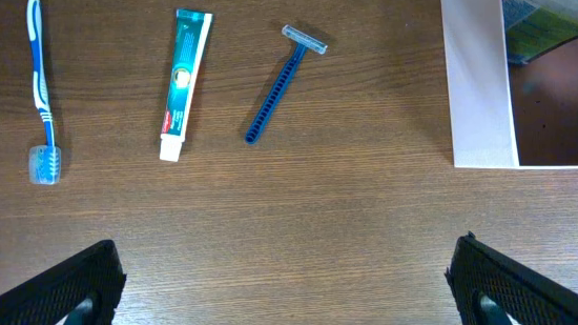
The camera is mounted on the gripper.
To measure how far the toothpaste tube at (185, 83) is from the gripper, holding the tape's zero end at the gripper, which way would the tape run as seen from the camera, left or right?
Left
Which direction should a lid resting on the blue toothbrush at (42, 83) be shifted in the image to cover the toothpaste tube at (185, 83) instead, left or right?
Right
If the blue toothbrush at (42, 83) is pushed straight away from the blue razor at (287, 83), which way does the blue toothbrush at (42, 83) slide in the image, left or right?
Left
